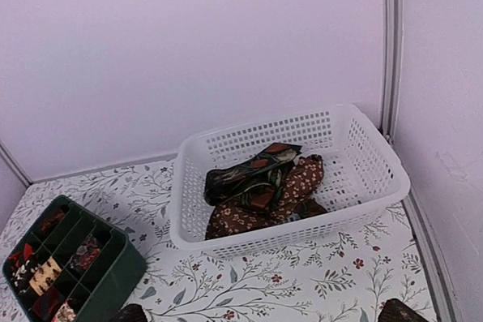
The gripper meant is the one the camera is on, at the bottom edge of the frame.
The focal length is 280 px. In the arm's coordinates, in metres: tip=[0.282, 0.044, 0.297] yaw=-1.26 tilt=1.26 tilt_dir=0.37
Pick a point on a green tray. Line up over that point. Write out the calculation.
Green tray: at (106, 285)
Spot straight below the gripper: below the image
Offset right in the image ~ -0.285 m
Offset up in the image ~ 0.118 m
Image right, in the arm's axes = (cos(yaw), sin(yaw)) = (cos(-1.26), sin(-1.26)) = (0.306, -0.952)
Image up, in the arm's axes = (-sin(yaw), cos(yaw)) = (0.952, 0.306)
Move = offset right * image right + offset up * image up = -0.285 * (0.306, -0.952) + 0.118 * (0.952, 0.306) = (0.025, 0.307) m
New position = tip + move = (0.282, 0.044) + (0.025, 0.307) = (0.307, 0.351) m
Distance to move = sqrt(0.025**2 + 0.307**2) = 0.308 m
Lined up to begin with (within 0.02 m)? 0.308 >= 0.02, so no
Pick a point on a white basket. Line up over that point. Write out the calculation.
White basket: at (365, 173)
Spot straight below the gripper: below the image
Offset right in the image ~ 0.143 m
Offset up in the image ~ 0.307 m
Image right, in the arm's axes = (cos(yaw), sin(yaw)) = (cos(-1.26), sin(-1.26)) = (0.306, -0.952)
Image up, in the arm's axes = (-sin(yaw), cos(yaw)) = (0.952, 0.306)
Move = offset right * image right + offset up * image up = 0.143 * (0.306, -0.952) + 0.307 * (0.952, 0.306) = (0.336, -0.042) m
New position = tip + move = (0.282, 0.044) + (0.336, -0.042) = (0.618, 0.002) m
Distance to move = sqrt(0.336**2 + (-0.042)**2) = 0.339 m
Lined up to begin with (within 0.02 m)? 0.339 >= 0.02, so no
